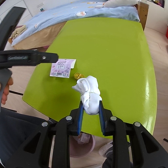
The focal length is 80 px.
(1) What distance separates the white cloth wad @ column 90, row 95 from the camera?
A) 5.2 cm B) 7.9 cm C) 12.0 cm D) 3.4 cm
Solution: C
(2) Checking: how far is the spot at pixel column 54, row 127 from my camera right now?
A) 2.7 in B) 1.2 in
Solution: A
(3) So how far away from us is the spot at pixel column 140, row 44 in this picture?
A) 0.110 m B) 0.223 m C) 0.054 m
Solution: B
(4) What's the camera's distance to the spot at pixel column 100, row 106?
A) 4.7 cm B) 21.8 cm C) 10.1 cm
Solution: C
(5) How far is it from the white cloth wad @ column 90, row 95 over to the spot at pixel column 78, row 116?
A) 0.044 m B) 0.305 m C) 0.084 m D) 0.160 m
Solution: A
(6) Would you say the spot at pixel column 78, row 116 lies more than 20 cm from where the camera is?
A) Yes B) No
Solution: B
